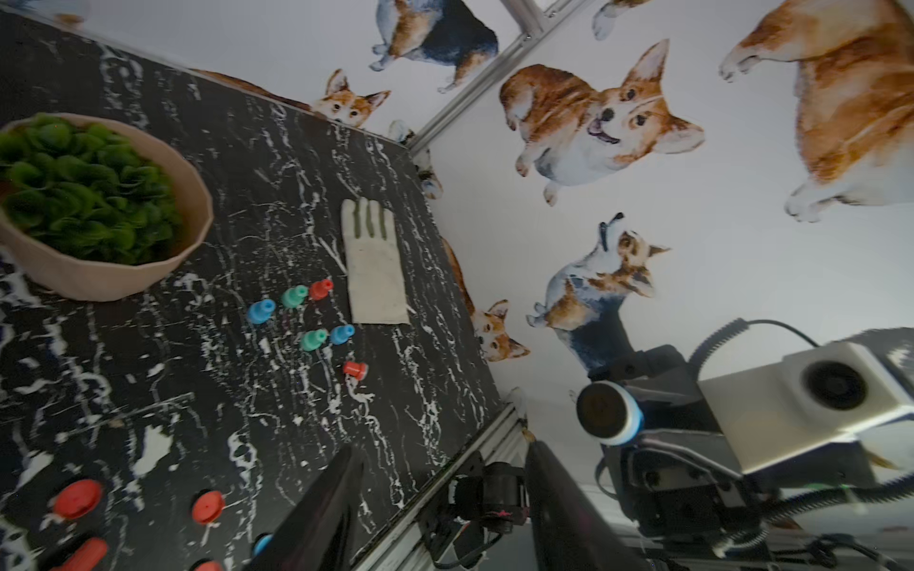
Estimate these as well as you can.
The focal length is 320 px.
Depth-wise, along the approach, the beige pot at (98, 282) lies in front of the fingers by 7.0 in.
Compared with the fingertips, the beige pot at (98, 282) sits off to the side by 11.6 in to the left.
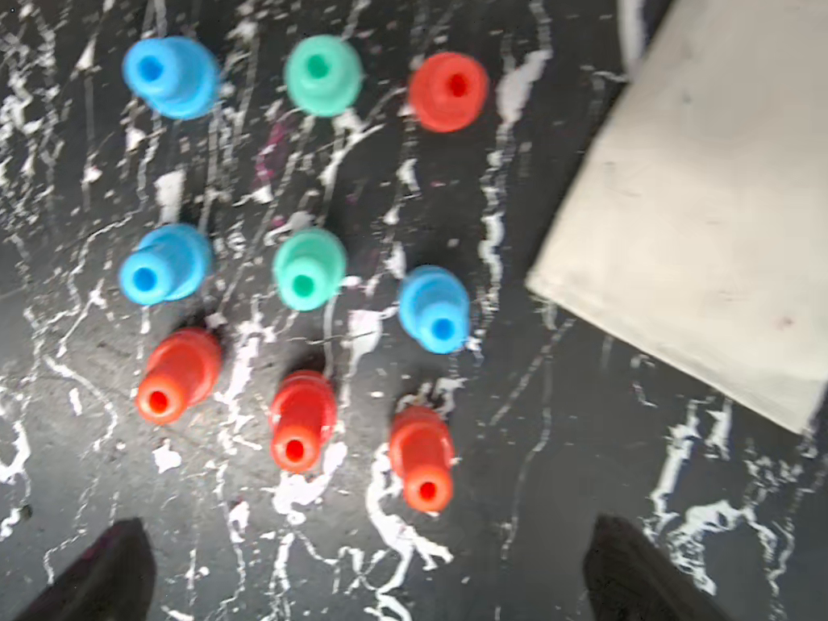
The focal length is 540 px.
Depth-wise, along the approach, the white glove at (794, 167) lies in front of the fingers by 5.4 in.
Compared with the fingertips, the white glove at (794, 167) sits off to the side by 6.3 in to the right.
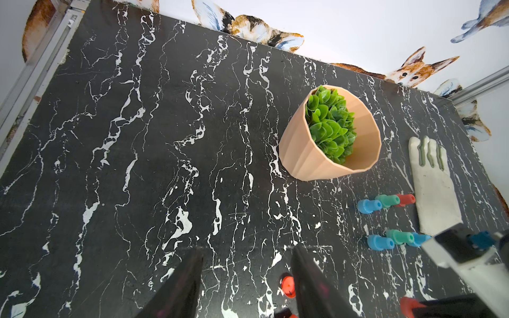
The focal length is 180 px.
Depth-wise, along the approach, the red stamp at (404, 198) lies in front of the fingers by 9.0 in.
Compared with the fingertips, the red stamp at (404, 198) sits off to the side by 12.8 in to the right.
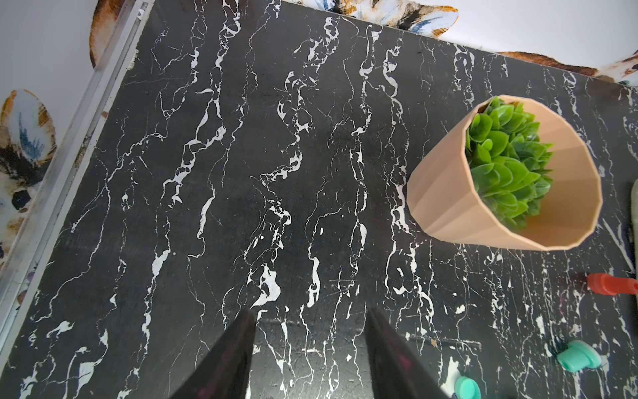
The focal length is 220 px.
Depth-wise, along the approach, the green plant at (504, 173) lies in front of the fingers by 4.3 in.
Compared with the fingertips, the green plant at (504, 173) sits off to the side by 6.3 in to the right.
